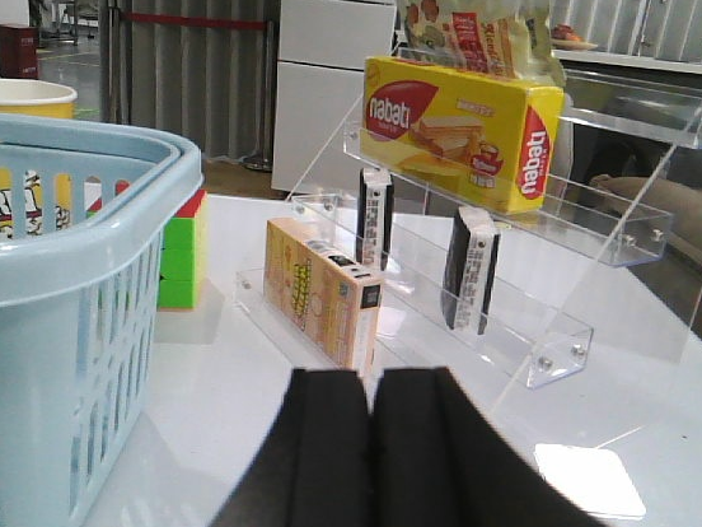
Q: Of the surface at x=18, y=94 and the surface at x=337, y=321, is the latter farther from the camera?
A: no
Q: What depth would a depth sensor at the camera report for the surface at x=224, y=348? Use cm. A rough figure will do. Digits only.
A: 52
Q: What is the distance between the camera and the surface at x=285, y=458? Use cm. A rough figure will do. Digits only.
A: 9
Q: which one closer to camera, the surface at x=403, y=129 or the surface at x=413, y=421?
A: surface at x=413, y=421
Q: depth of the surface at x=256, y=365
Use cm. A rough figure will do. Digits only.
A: 50
